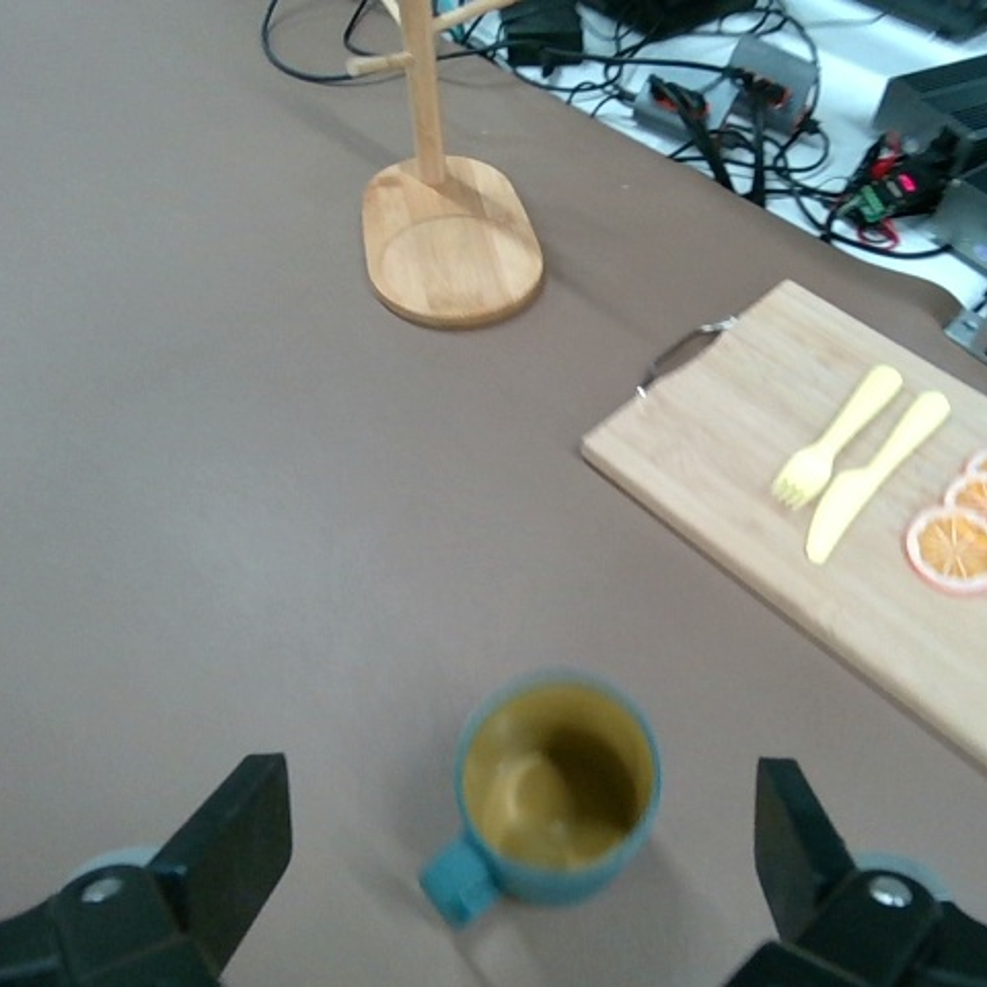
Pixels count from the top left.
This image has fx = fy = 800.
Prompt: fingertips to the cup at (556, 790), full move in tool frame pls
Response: Right by 0.2 cm, then down by 10.3 cm, then forward by 22.8 cm.

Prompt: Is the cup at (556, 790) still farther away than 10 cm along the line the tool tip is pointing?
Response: Yes.

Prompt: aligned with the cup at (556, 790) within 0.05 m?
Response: No.

